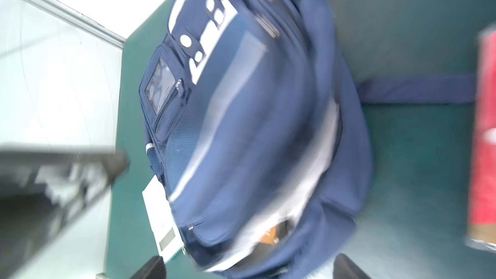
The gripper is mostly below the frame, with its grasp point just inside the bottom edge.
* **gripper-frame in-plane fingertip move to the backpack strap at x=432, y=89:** 18 centimetres to the right, 6 centimetres up
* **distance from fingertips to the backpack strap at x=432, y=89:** 23 centimetres
